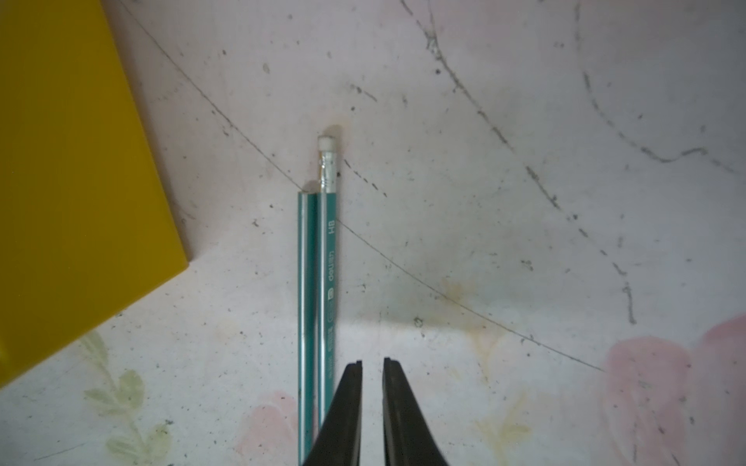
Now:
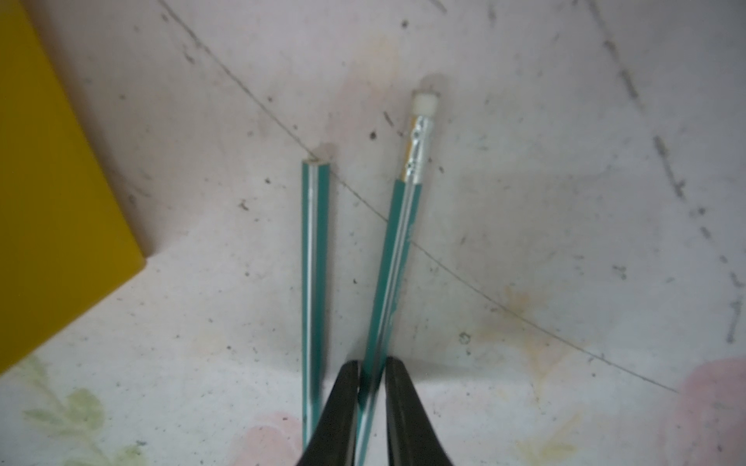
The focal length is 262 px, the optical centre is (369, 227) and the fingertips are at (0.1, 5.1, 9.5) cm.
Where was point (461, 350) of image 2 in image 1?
[417, 333]
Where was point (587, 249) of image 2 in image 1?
[497, 248]
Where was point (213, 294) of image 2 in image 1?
[232, 289]
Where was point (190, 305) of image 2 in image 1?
[216, 298]
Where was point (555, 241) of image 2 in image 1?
[472, 242]
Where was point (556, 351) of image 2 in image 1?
[493, 333]
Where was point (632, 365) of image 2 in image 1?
[558, 345]
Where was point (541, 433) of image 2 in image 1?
[496, 412]
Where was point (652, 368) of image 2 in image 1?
[575, 348]
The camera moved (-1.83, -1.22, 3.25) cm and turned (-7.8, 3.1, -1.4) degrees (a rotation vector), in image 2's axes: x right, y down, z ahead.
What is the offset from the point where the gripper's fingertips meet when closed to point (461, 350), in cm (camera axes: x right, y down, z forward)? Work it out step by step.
Same point in image 1: (417, 333)
Lens distortion: small
Without the rotation = (417, 333) rotated by (7.8, -3.1, 1.4) degrees = (399, 294)
Disparity in x = 399 - 461 = -62 px
Pixels from centre = 399 - 369 = 30 px
Depth = (focal length × move right - pixels from centre × move ahead) / disparity = (262 × (-1.83) - 30 × 3.25) / (-62) = (-479.46 - 97.5) / (-62) = -576.96 / (-62) = 9.3 cm
Right of the camera ≈ 3.3 cm
Down from the camera ≈ 4.1 cm
From the fingertips = (right, down, depth) - fingertips = (3.3, 4.1, 9.3) - (0.1, 5.1, 9.5) = (3.2, -1.0, -0.2) cm
Between the fingers? maybe
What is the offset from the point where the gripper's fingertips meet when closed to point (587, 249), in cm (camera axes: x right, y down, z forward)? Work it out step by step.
Same point in image 1: (497, 248)
Lens distortion: small
Without the rotation = (497, 248) rotated by (7.8, -3.1, 1.4) degrees = (479, 215)
Disparity in x = 479 - 587 = -108 px
Pixels from centre = 479 - 369 = 110 px
Depth = (focal length × move right - pixels from centre × move ahead) / disparity = (262 × (-1.83) - 110 × 3.25) / (-108) = (-479.46 - 357.5) / (-108) = -836.96 / (-108) = 7.7 cm
Right of the camera = (x - centre x) × depth / focal length = (587 - 369) × 7.7 / 262 = 6.4 cm
Down from the camera = (y - centre y) × depth / focal length = (249 - 227) × 7.7 / 262 = 0.6 cm
From the fingertips = (right, down, depth) - fingertips = (6.4, 0.6, 7.7) - (0.1, 5.1, 9.5) = (6.3, -4.5, -1.8) cm
Between the fingers? no
